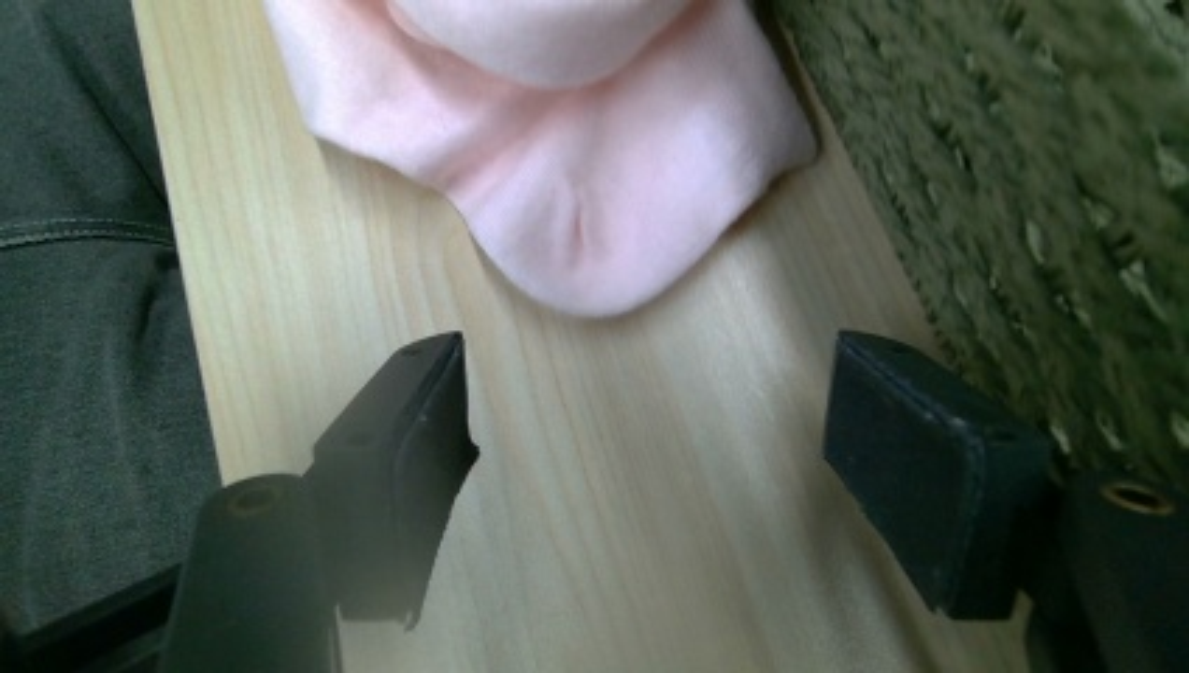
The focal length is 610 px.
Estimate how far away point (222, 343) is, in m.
0.15
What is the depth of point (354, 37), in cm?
14.3
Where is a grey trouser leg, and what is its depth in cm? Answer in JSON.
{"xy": [88, 321], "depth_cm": 25.5}
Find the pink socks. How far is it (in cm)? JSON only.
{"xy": [590, 144], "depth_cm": 13.9}
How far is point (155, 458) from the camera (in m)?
0.24
